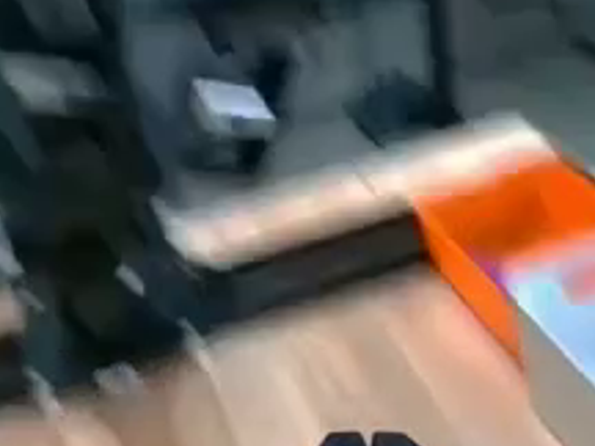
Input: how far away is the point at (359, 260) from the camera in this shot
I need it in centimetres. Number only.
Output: 66.3
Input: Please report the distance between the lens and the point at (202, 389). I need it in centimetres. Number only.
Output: 58.3
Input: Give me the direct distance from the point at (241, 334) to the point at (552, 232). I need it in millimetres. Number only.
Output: 241
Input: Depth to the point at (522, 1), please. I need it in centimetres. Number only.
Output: 371.2
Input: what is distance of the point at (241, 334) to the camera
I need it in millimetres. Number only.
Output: 629
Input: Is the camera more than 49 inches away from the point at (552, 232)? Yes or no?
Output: No
